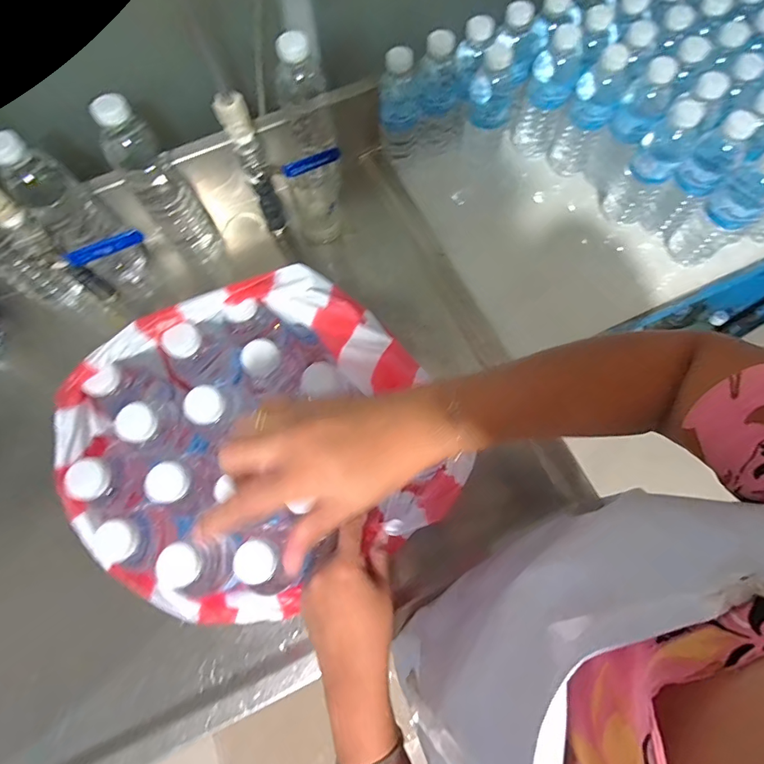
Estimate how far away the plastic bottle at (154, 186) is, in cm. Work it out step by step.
Endpoints: (94, 98), (210, 256)
True span ≈ 23.9 cm
Apparent span = √((210 − 94)² + (256 − 98)²) = 196 px
Focal length ≈ 430 px
Depth = focal length × true span ÷ apparent span = 430 × 23.9 ÷ 196 = 52.4 cm
